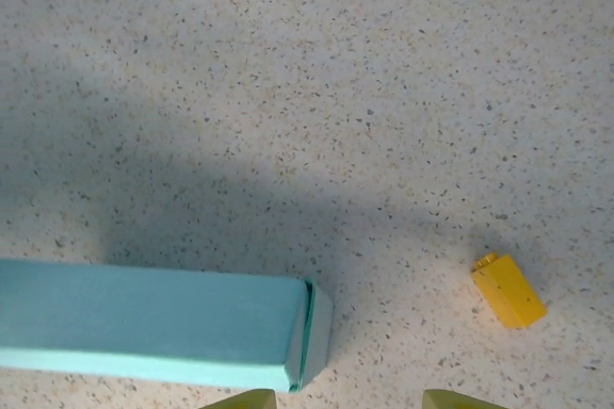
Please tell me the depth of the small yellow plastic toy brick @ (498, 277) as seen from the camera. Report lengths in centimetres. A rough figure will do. around 22 cm
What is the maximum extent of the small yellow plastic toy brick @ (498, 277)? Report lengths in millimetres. around 43 mm
